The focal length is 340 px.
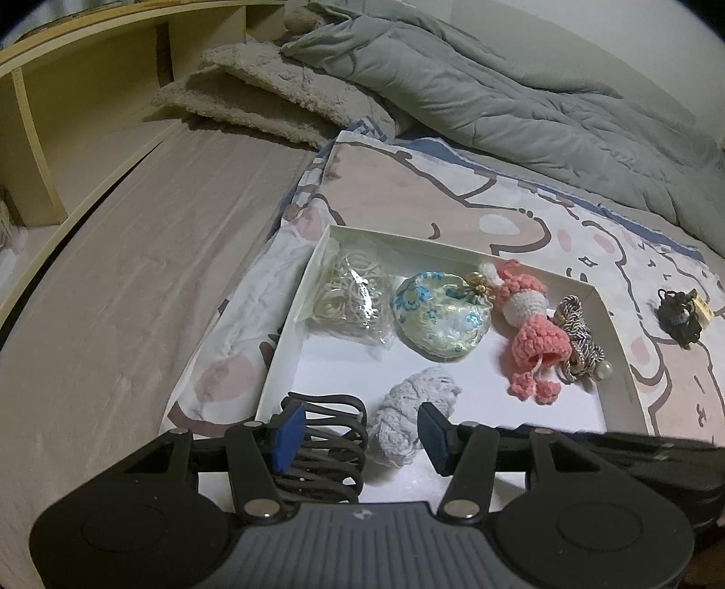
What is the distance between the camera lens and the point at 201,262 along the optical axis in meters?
0.34

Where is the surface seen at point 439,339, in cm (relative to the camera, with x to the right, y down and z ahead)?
(6.5, 0.7, 28.2)

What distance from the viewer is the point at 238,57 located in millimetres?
426

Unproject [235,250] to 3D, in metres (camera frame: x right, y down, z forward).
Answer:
(-0.142, -0.090, 0.356)

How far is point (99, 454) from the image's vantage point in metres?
0.20

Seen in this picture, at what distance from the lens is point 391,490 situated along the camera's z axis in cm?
21.6

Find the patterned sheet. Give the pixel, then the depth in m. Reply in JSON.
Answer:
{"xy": [408, 181], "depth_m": 0.457}

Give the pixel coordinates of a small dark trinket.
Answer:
(680,317)

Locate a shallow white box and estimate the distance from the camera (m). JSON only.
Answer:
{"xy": [290, 326], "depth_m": 0.242}

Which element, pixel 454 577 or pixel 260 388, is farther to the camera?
pixel 260 388

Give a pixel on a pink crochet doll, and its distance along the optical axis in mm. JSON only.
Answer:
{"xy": [535, 326], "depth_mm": 272}

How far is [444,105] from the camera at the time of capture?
53.5 centimetres

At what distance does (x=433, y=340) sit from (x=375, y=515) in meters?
0.23

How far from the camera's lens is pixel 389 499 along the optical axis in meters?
0.21

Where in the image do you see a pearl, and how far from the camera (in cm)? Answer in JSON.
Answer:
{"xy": [603, 370], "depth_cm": 26.9}

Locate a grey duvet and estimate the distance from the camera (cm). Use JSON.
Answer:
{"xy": [499, 91], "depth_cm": 60.1}

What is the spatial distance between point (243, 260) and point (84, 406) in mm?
225

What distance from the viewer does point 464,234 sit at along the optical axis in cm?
41.7

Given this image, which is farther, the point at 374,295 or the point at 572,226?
the point at 572,226

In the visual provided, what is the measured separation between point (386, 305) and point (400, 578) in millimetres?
260

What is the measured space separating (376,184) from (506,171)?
34.4cm

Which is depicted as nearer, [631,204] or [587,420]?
[587,420]

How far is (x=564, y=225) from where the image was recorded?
45.5 centimetres
